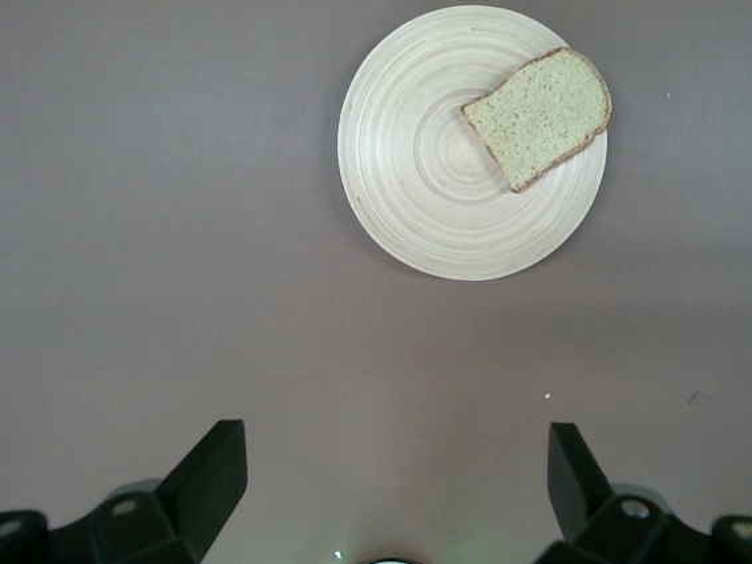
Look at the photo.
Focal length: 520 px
**Question:** Using the plate at [427, 189] as the anchor, say whether the bread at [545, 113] is right or left of it in the image.
**Answer:** right

**Question:** Is the bread narrow enough for the robot's fingers, which open to 6.5 centimeters? Write 1 for yes and 0 for no.
**Answer:** 0

